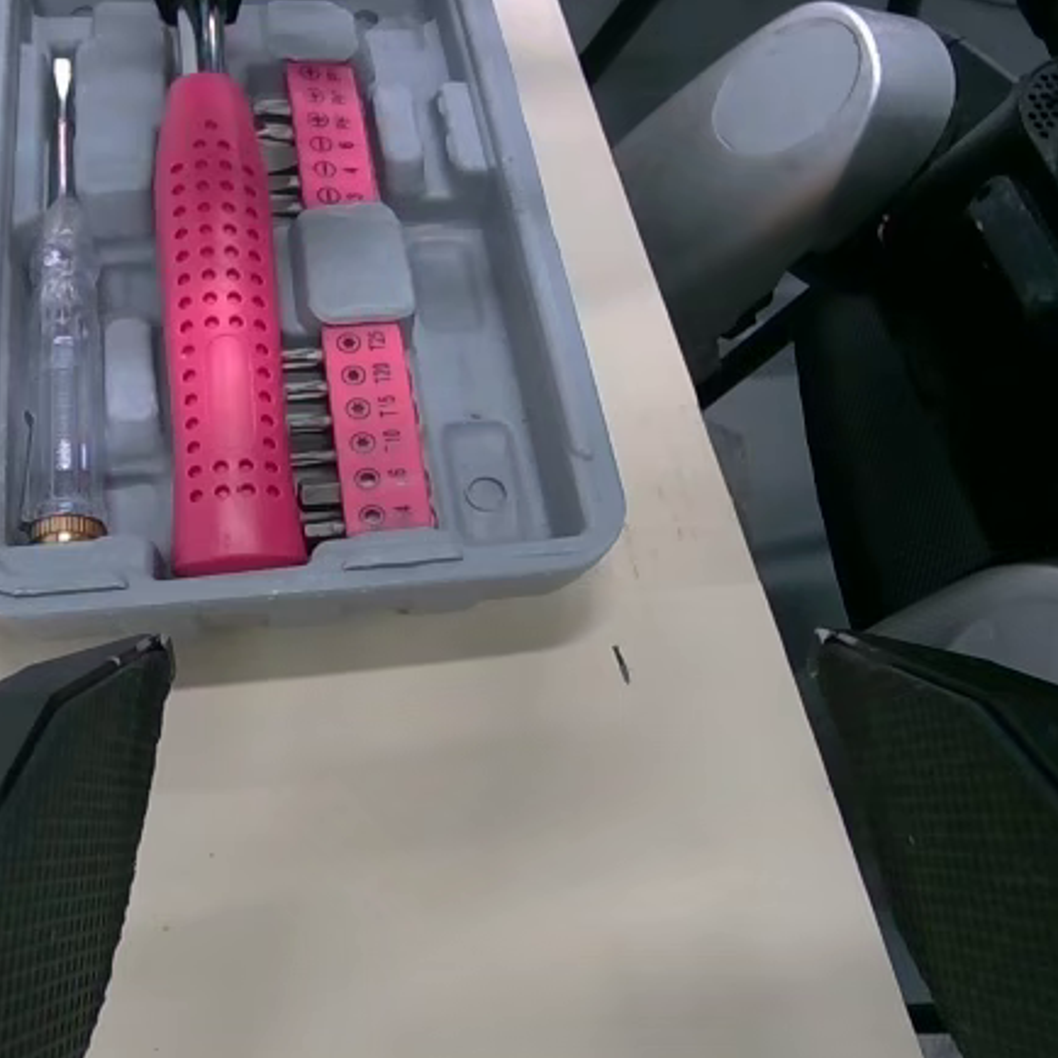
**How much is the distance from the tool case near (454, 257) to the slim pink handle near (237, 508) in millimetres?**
82 mm

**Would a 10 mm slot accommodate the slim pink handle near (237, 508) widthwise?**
no

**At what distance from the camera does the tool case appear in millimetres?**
207 mm

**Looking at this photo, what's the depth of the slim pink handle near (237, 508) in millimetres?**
163 mm

